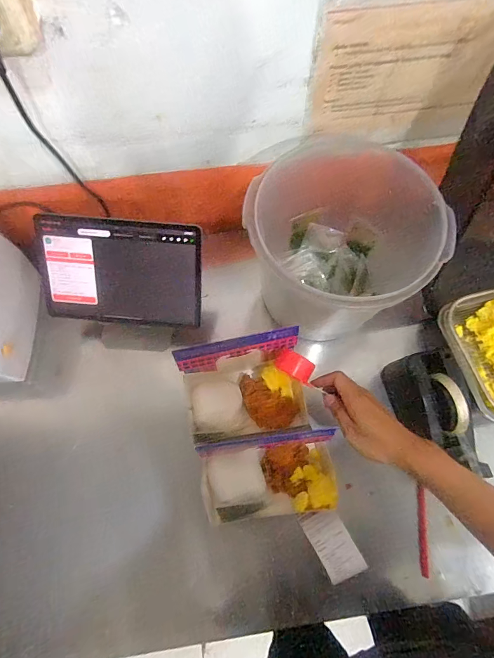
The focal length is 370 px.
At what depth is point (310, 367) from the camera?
0.515m

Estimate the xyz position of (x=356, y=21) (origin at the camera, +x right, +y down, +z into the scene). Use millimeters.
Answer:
(122, -342, 408)

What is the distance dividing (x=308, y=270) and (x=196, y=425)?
31.8 cm

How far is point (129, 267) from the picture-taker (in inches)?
22.12

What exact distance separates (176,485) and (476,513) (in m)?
0.408

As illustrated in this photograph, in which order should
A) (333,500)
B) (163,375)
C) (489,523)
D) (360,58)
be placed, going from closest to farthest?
(489,523) < (360,58) < (333,500) < (163,375)

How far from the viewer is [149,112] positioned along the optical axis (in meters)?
0.482

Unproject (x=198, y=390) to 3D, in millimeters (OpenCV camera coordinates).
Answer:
(-78, 98, 586)

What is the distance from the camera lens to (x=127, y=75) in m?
0.436

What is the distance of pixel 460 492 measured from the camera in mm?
405

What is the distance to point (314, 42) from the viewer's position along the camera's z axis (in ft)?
1.389

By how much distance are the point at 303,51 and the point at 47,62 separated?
0.956 feet

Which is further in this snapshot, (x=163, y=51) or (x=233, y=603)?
(x=233, y=603)

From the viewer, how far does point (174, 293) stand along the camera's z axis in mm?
570

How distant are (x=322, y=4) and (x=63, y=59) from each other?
0.290 metres

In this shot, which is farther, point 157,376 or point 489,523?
point 157,376

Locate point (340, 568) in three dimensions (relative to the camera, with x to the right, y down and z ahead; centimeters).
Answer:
(12.9, 33.2, 50.6)

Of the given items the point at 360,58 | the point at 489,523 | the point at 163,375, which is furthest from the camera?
the point at 163,375

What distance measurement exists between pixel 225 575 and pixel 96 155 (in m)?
0.642

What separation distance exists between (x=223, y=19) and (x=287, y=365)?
41.1 centimetres

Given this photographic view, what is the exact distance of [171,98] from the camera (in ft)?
1.550

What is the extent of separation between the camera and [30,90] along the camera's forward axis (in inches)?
17.10
